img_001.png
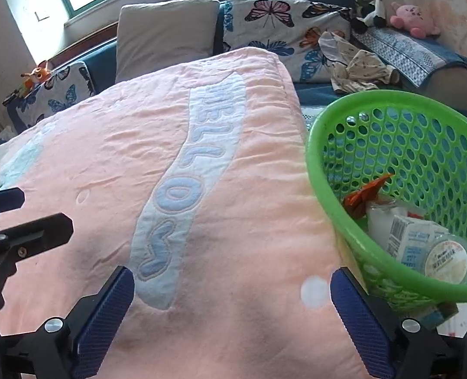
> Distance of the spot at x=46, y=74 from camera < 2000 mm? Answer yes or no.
Yes.
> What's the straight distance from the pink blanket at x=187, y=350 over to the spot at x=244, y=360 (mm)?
Approximately 41 mm.
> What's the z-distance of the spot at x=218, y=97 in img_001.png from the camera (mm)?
That's 404 mm.
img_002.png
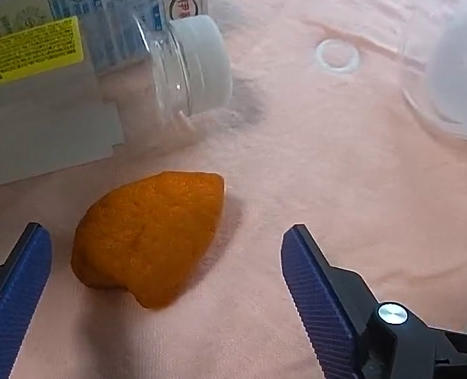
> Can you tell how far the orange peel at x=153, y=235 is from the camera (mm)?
Roughly 125 mm from the viewpoint.
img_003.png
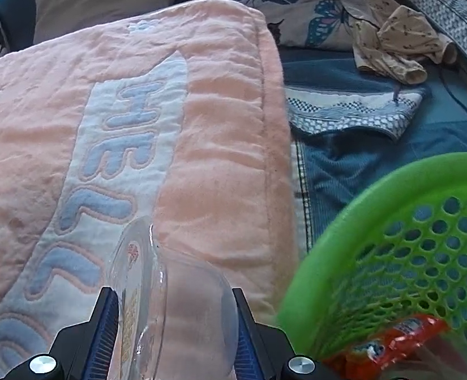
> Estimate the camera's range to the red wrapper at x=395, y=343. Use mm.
206 mm.
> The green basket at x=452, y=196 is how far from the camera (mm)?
It's about 172 mm away.
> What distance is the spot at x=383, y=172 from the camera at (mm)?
The camera is 564 mm from the spot at x=383, y=172.
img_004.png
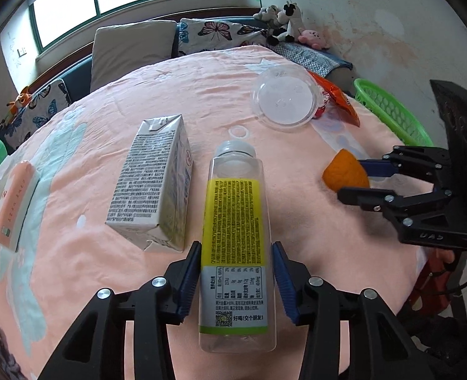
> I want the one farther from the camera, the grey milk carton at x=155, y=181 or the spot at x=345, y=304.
The grey milk carton at x=155, y=181 lies farther out.
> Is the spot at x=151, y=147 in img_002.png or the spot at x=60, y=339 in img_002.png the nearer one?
That's the spot at x=60, y=339 in img_002.png.
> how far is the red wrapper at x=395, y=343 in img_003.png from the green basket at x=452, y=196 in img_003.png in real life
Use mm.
My estimate is 106 mm.
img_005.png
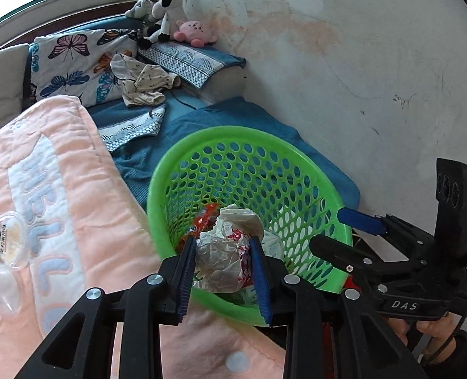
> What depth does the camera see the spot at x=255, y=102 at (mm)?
Somewhere near 928 mm.
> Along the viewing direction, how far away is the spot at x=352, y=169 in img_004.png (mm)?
Roughly 148 mm.
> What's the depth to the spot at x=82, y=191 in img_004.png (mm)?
Roughly 195 mm from the viewpoint.
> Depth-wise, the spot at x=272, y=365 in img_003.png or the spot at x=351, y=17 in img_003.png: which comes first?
That would be the spot at x=272, y=365 in img_003.png.
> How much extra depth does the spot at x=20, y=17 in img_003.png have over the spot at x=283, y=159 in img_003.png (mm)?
766 mm, approximately.
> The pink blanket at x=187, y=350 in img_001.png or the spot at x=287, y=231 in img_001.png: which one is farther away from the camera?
The spot at x=287, y=231 in img_001.png, it's more distant.
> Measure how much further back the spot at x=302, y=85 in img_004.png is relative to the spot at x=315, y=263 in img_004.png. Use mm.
Roughly 79 mm.
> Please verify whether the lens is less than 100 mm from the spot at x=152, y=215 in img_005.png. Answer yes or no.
No.
